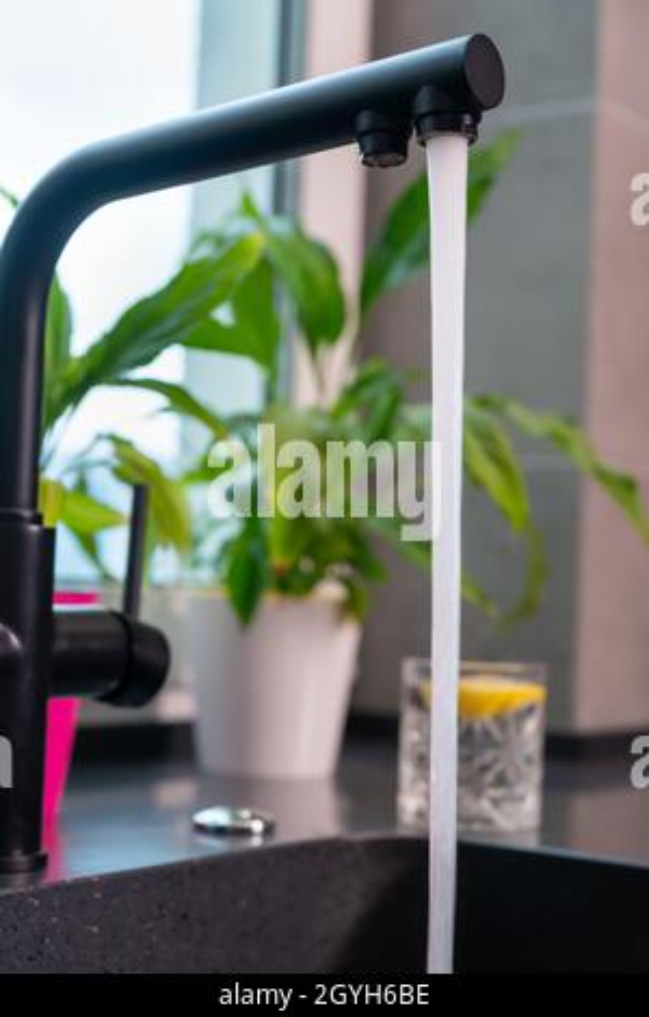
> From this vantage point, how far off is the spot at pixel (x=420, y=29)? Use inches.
71.9 in.
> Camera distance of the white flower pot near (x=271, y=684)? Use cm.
152.0 cm.
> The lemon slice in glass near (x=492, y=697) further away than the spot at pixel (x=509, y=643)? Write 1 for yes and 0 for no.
0
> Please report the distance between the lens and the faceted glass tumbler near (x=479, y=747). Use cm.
134.8 cm.
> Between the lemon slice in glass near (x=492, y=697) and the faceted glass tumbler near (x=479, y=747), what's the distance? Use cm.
2.9 cm.
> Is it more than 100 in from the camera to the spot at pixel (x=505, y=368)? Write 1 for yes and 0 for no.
0
